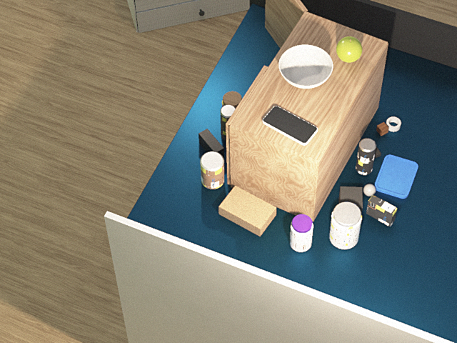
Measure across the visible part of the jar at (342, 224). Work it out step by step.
Real size: about 8.9 cm
Edge pixels: (330, 223), (360, 227)
Size in pixels = sqrt((360 - 330)^2 + (227 - 223)^2) = 30 px
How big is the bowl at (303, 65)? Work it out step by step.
Real size: about 16.1 cm
Edge pixels: (280, 58), (330, 74)
Size in pixels = sqrt((330 - 280)^2 + (74 - 58)^2) = 52 px
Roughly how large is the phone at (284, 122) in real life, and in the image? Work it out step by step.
Real size: about 15.5 cm
Edge pixels: (267, 113), (312, 137)
Size in pixels = sqrt((312 - 267)^2 + (137 - 113)^2) = 51 px
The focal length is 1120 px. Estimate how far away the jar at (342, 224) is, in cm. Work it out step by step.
Depth = focal length * real size / size in pixels = 1120 * 8.9 / 30 = 332.3 cm
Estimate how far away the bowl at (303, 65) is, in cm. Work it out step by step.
Depth = focal length * real size / size in pixels = 1120 * 16.1 / 52 = 346.8 cm
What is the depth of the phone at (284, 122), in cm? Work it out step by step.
Depth = focal length * real size / size in pixels = 1120 * 15.5 / 51 = 340.4 cm
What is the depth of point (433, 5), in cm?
528.4
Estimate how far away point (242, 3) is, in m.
5.230
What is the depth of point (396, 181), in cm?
359.5
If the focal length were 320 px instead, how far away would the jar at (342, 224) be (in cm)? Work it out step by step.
Depth = focal length * real size / size in pixels = 320 * 8.9 / 30 = 94.9 cm
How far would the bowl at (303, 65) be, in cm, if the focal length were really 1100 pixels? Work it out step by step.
Depth = focal length * real size / size in pixels = 1100 * 16.1 / 52 = 340.6 cm
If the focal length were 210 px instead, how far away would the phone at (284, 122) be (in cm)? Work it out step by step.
Depth = focal length * real size / size in pixels = 210 * 15.5 / 51 = 63.8 cm
